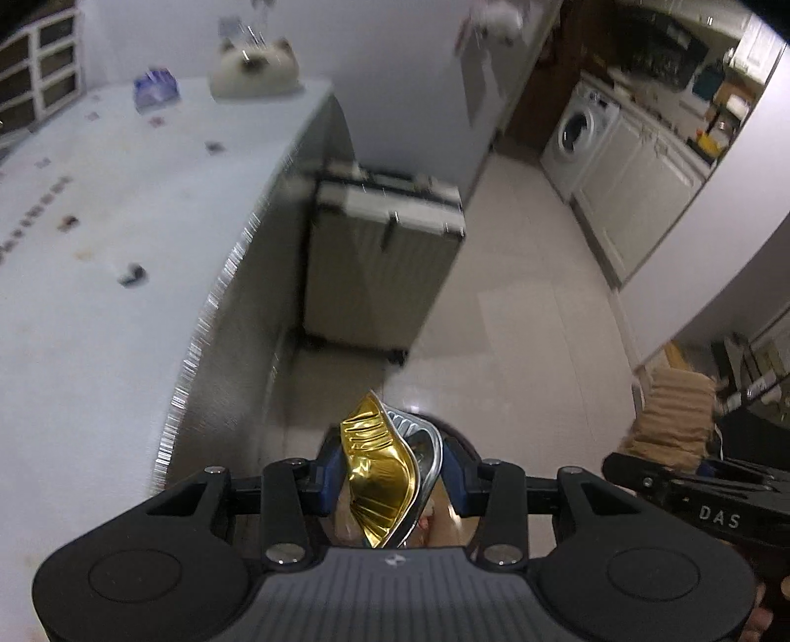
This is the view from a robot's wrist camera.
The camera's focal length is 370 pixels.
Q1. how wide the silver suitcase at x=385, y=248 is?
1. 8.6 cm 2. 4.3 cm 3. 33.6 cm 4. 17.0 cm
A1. 3

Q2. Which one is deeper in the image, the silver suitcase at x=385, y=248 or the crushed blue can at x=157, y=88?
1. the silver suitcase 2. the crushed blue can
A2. 1

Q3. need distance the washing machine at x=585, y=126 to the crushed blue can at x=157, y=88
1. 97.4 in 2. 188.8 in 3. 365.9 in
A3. 1

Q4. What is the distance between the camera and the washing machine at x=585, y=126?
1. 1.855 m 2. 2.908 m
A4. 1

